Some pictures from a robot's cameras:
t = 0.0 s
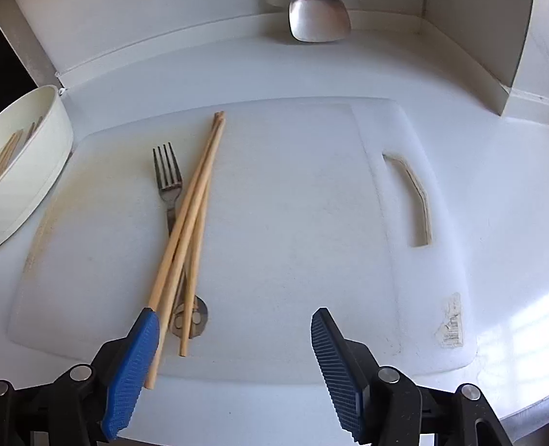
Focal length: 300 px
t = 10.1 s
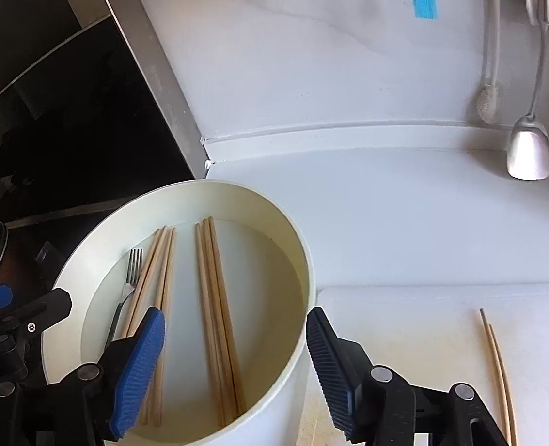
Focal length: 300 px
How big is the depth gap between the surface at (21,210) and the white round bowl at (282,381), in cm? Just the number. 34.7
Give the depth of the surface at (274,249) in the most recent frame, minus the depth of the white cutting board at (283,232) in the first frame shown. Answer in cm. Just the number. 10.0
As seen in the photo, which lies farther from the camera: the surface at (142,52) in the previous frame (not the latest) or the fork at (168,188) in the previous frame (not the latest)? surface at (142,52) in the previous frame (not the latest)
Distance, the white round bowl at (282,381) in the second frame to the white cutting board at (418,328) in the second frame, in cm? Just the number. 14.5
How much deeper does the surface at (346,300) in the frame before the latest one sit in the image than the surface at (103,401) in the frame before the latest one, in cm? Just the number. 12.6
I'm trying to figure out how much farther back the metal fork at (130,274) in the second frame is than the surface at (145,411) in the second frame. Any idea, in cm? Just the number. 11.5
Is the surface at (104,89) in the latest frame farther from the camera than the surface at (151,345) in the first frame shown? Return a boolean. true
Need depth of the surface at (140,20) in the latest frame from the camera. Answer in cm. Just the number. 29.4
